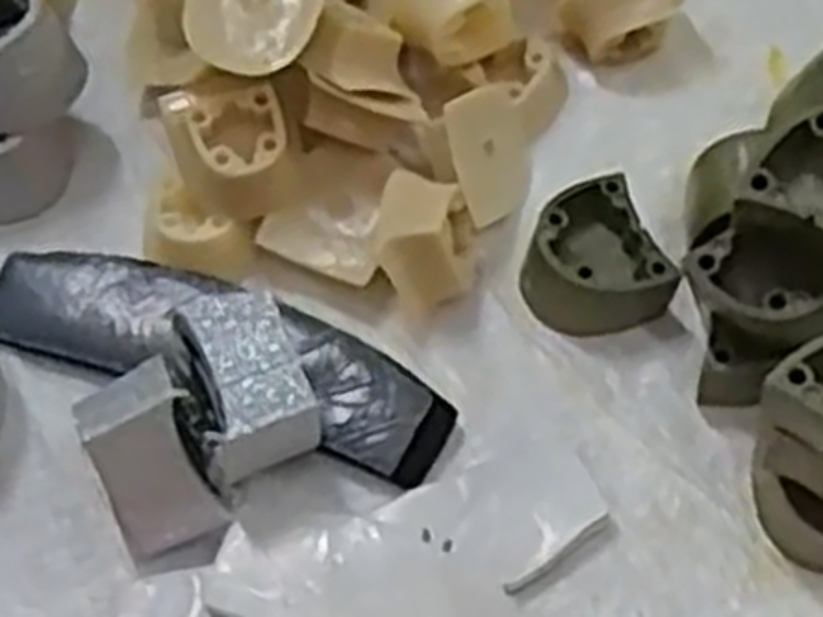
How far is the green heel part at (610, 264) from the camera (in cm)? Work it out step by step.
Endpoints: (563, 189), (644, 324)
Actual span ≈ 5.2 cm
Span in pixels = √((644 − 563)² + (324 − 189)²) = 157 px
Focal length ≈ 1350 px
Depth = focal length × actual span / span in pixels = 1350 × 5.2 / 157 = 44.7 cm
